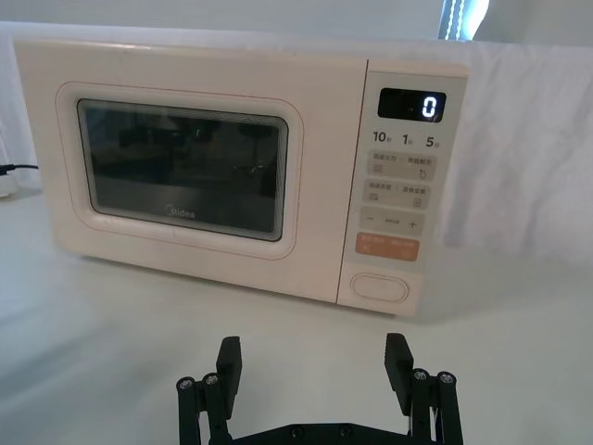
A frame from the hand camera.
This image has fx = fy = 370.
Input: Does the camera see the spot at pixel (533, 246) at a greater distance than the spot at pixel (183, 247)?
Output: yes
Input: Does the camera see the spot at pixel (67, 186) at a greater distance than the spot at pixel (16, 171)?
Output: no
Input: Does the camera see the spot at pixel (586, 331) at a greater distance than the spot at pixel (401, 190)?
Output: yes
Input: Work out how far the button at (380, 287) is from the camera's viewpoint. A rough figure will do.
Output: 37 cm
Input: The spot at pixel (32, 308) is how far from the camera? A rough figure will do.
Output: 37 cm
Input: what is distance between the spot at pixel (16, 171) and the button at (380, 287)
A rough figure will do.
Output: 75 cm
Input: How much distance lies between the spot at pixel (32, 308) and the spot at pixel (533, 246), point to point? A rough figure will do.
Output: 73 cm
